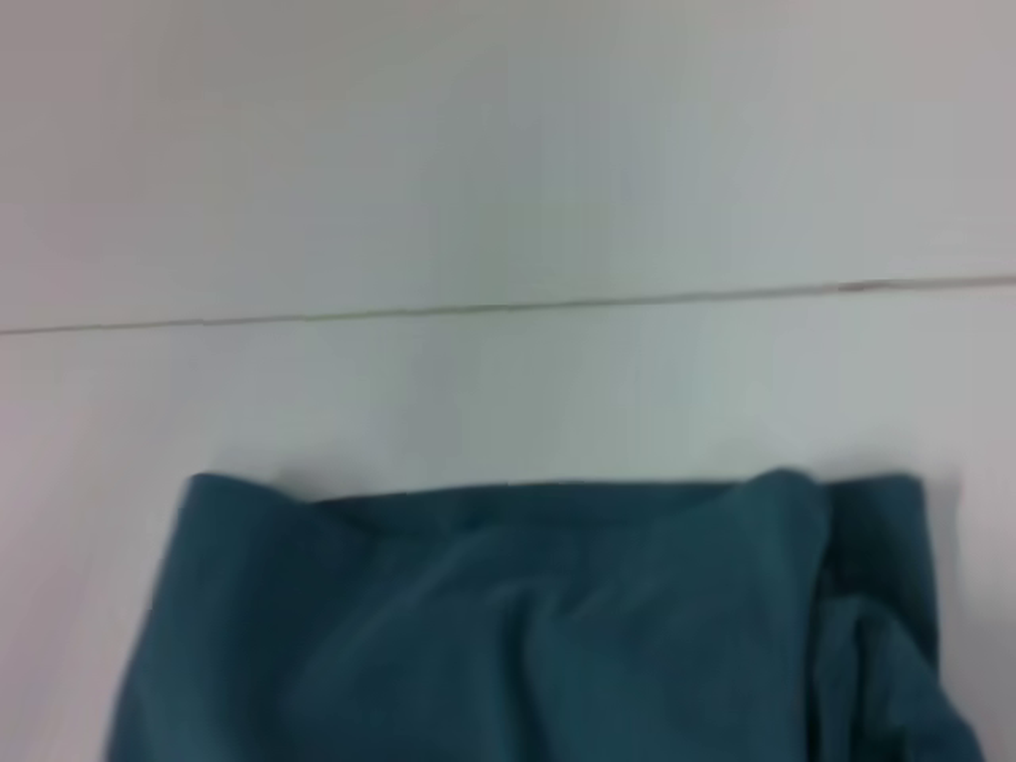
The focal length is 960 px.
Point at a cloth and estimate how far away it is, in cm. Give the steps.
Location: (562, 623)
Opposite edges: (150, 616), (935, 616)
Size in the image = 935 − 150 = 785 px
Actual size ≈ 26.8 cm
Distance from the camera = focal length × actual size ÷ size in the image = 960 × 26.8 ÷ 785 = 32.8 cm
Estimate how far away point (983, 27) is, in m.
0.366
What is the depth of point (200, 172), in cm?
54.4
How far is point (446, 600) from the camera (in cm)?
32.7
